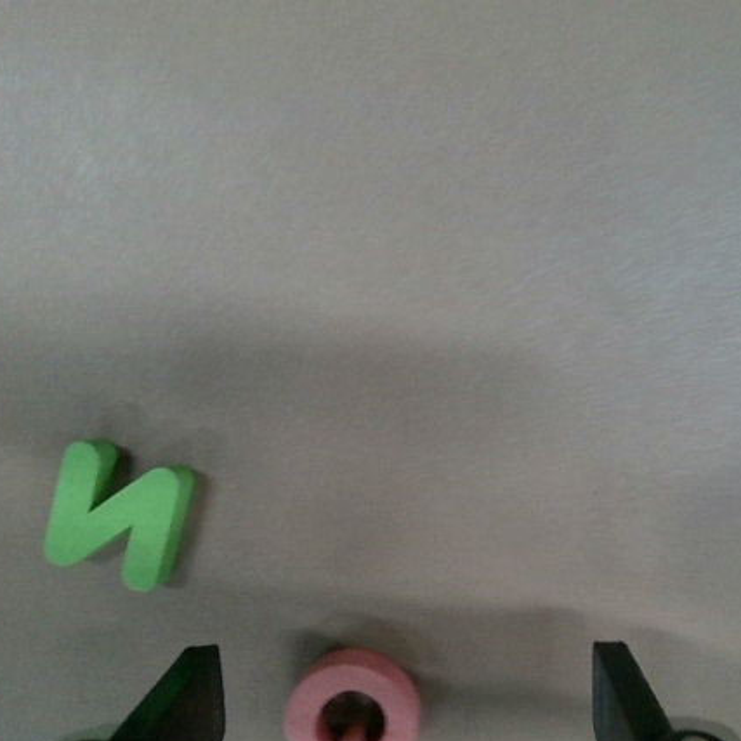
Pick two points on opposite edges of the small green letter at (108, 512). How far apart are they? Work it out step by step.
Physical span ≈ 3.2 cm
Endpoints: (54, 497), (181, 532)
Span in the image = √((181 − 54)² + (532 − 497)²) = 132 px
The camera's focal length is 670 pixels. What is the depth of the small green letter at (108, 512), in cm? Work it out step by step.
Depth = focal length × physical span / span in the image = 670 × 3.2 / 132 = 16.2 cm
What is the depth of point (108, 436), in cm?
16.7
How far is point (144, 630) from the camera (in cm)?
17.3
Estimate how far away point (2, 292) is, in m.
0.16
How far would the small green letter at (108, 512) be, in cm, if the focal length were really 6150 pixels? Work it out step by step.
Depth = focal length × physical span / span in the image = 6150 × 3.2 / 132 = 149.1 cm
